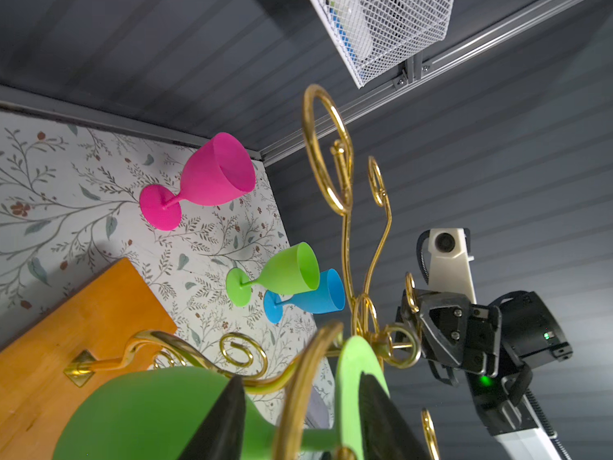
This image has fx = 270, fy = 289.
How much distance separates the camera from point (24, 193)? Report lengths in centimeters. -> approximately 29.5 cm
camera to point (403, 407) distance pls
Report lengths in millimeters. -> approximately 803 mm
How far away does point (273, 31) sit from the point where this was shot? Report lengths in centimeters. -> approximately 40.1 cm
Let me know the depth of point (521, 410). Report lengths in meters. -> approximately 0.342 m
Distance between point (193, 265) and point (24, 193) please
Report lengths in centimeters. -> approximately 23.2 cm
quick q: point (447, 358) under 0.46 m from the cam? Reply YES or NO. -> YES
